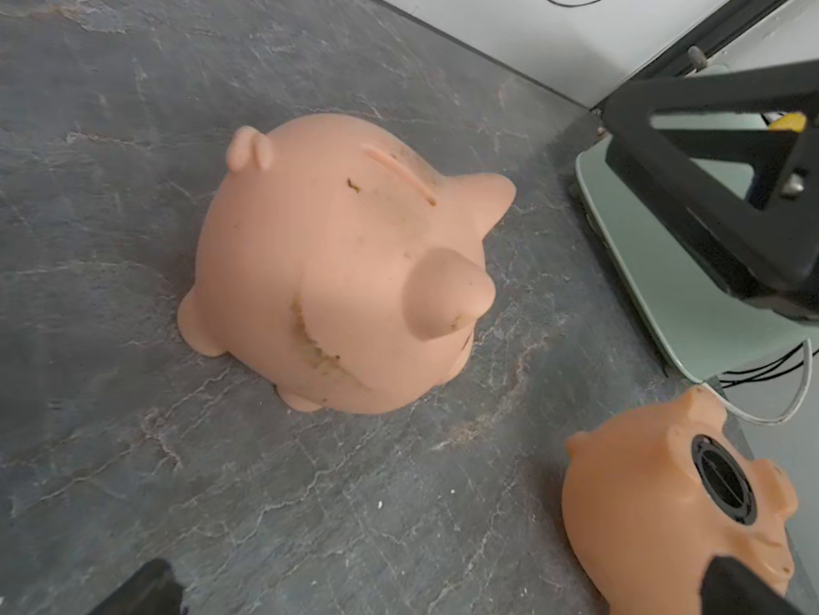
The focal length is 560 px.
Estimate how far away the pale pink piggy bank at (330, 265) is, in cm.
19.5
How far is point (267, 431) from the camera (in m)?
0.23
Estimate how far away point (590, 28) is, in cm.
62.5
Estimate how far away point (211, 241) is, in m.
0.20
